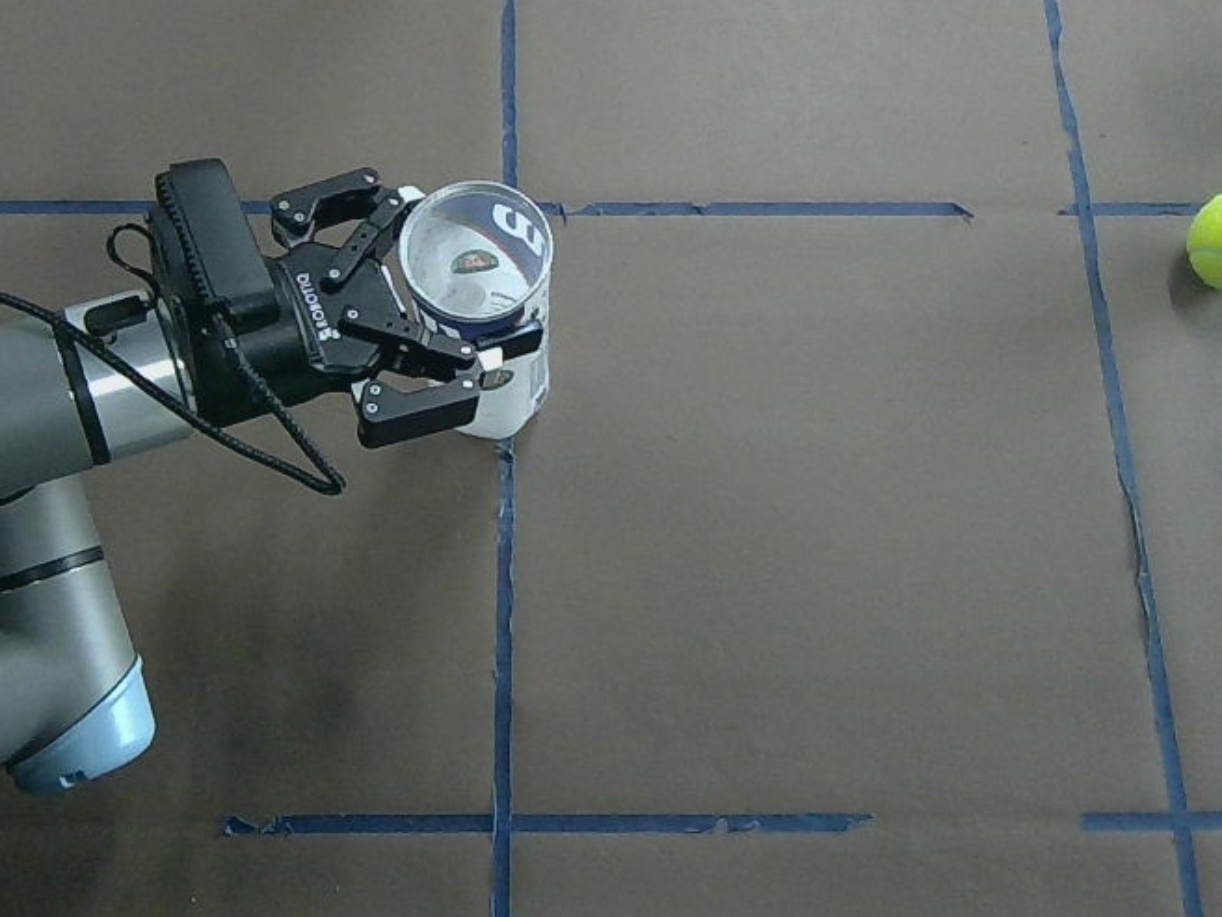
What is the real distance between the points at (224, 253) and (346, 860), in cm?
38.8
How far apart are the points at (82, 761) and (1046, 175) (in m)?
0.715
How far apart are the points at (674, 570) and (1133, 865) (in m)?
0.312
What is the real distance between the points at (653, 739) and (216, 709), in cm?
26.2
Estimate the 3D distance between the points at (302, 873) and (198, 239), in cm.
39.9
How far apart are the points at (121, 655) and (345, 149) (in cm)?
39.4
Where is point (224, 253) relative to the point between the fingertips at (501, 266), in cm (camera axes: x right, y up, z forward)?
-11.2, -0.5, -13.6
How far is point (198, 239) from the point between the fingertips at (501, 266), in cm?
18.4
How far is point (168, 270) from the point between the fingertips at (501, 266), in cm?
19.0
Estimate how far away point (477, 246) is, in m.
0.740
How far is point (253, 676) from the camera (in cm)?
78.6
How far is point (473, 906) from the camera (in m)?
0.738
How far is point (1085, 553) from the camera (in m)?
0.817
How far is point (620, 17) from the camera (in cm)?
95.4
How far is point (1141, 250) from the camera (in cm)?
89.1
